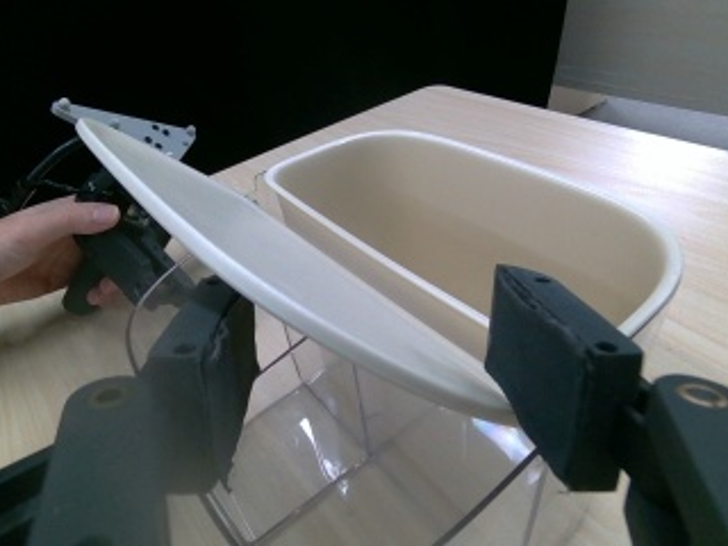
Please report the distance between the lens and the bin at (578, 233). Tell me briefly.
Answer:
The bin at (578, 233) sits about 18.3 cm away.
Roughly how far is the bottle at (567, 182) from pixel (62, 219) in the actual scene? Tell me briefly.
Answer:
The camera can't see the bottle from here.
